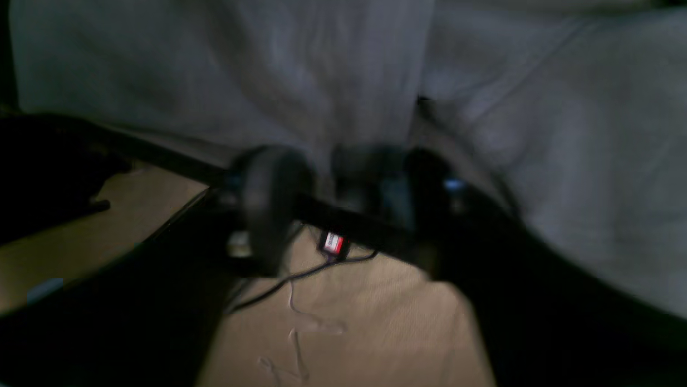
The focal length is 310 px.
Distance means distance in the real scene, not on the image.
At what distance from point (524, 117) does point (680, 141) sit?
53 millimetres

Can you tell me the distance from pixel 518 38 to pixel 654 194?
0.076 meters

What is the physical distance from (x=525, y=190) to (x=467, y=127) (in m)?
0.032

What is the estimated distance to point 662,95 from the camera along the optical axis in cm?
9.8

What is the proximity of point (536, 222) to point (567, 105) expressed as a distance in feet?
0.141

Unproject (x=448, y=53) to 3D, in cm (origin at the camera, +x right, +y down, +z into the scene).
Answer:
(3.7, -4.9, 10.6)

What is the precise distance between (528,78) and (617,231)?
6.9cm

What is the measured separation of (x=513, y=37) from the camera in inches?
3.98

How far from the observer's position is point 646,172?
0.348 ft

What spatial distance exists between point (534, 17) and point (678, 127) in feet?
0.202

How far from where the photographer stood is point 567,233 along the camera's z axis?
0.115m

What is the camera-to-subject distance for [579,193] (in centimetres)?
11.1

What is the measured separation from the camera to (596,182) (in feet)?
0.361

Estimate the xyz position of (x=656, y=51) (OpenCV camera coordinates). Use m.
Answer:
(0.100, -0.045, 0.094)

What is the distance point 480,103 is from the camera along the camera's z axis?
10.5 centimetres

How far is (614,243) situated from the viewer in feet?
0.377

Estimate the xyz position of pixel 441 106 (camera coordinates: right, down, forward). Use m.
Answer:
(0.035, -0.031, 0.109)

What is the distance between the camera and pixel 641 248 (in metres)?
0.113
